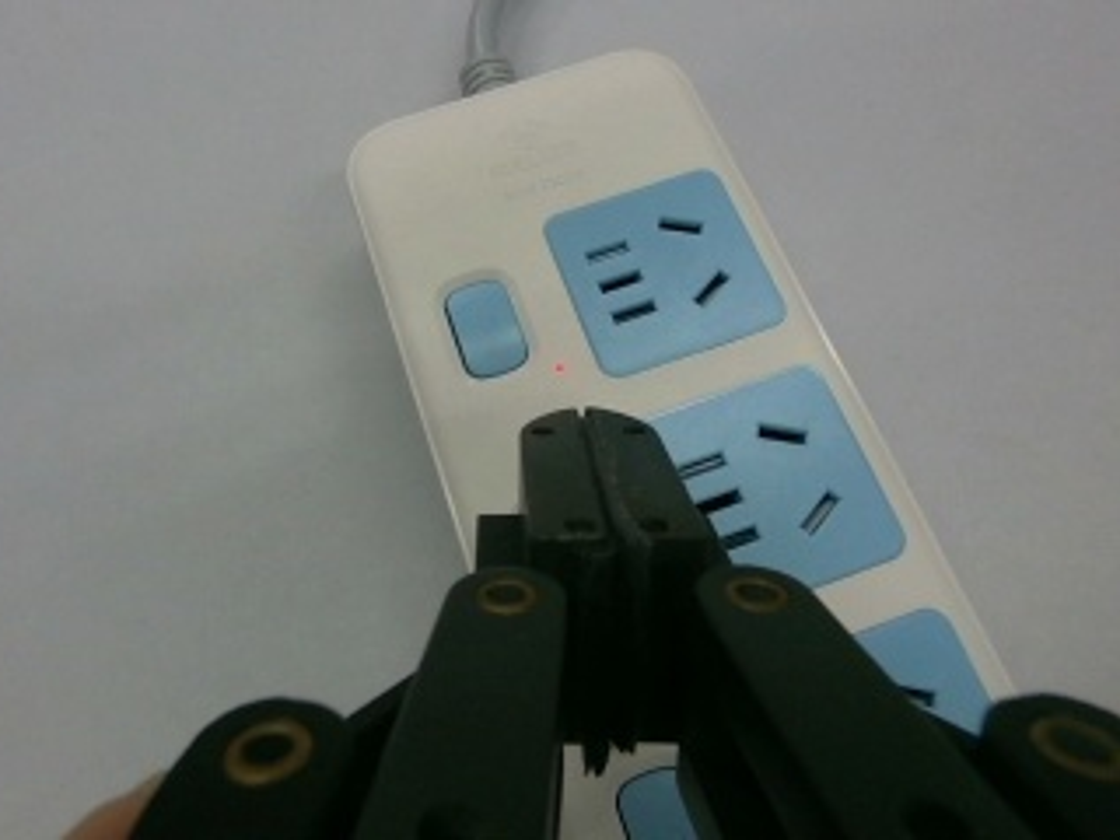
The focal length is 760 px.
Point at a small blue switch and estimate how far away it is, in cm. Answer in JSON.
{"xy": [481, 323], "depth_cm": 13.4}
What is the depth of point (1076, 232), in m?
0.168
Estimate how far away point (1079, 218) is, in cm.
16.9
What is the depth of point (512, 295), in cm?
13.6
